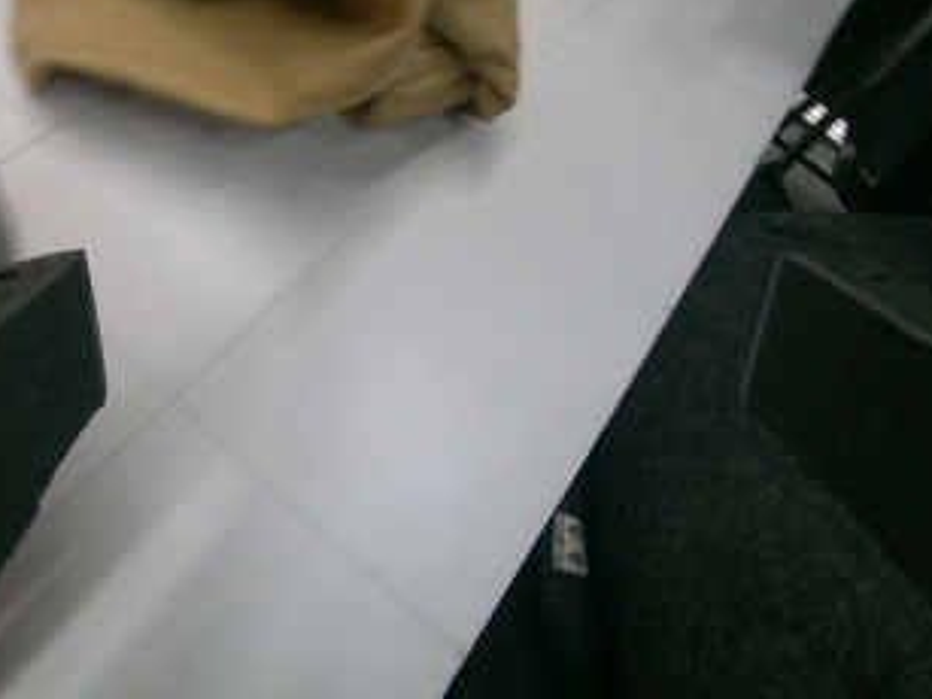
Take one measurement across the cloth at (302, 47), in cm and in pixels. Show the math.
Actual size ≈ 16.7 cm
Endpoints: (16, 47), (517, 47)
Size in the image = 517 − 16 = 501 px
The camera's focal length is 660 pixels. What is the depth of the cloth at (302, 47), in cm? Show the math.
Depth = focal length × actual size / size in the image = 660 × 16.7 / 501 = 22.0 cm
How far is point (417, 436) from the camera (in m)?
0.20
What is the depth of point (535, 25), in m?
0.31
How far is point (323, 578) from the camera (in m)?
0.18
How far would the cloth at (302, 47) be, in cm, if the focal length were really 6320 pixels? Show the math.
Depth = focal length × actual size / size in the image = 6320 × 16.7 / 501 = 210.7 cm
